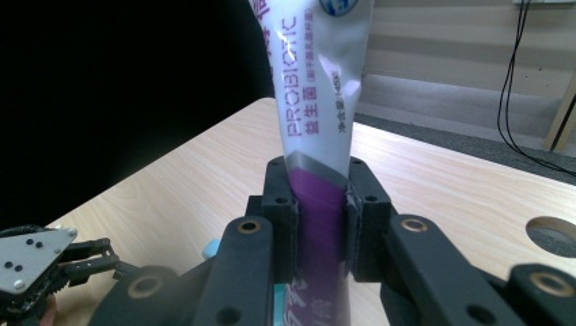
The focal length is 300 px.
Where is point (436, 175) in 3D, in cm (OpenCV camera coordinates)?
(19.8, 1.6, 38.9)

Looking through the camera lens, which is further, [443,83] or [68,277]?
[443,83]

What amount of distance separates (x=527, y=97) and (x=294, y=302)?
1616 mm

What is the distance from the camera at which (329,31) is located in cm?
7.1

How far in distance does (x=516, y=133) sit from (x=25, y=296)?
1.756 metres

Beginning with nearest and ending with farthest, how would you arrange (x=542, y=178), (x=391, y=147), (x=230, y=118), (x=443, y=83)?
(x=542, y=178)
(x=391, y=147)
(x=230, y=118)
(x=443, y=83)

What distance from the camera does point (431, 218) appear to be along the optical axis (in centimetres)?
33.8

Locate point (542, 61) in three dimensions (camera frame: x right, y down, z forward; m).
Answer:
(0.996, -0.397, 1.140)

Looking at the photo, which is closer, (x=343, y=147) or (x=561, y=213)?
(x=343, y=147)

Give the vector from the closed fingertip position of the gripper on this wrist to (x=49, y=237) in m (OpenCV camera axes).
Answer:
(-0.215, 0.055, 0.142)

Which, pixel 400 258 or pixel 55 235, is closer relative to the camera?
pixel 400 258

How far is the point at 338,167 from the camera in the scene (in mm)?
81

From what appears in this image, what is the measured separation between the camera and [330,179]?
81 mm

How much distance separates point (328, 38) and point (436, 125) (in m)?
1.842

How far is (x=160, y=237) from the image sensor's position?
39.9 cm

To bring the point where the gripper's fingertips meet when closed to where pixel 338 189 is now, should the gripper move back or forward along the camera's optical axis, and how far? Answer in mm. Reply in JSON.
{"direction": "back", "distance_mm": 29}

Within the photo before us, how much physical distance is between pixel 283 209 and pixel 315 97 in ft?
0.099

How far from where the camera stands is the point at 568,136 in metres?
1.203

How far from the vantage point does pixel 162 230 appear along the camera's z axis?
409 mm

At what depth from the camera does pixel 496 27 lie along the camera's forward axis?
46.17 inches

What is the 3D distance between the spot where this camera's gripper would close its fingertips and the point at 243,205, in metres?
0.314

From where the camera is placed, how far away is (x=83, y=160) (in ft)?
2.247

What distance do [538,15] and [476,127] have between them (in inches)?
22.28

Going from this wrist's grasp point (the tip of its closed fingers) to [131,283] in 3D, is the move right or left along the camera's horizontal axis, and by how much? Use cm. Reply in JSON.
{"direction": "left", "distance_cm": 3.9}

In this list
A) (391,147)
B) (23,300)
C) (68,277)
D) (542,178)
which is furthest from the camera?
(391,147)

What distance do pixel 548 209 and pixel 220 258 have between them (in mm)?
393

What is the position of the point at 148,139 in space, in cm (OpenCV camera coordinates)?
(-36.2, -6.4, 77.1)
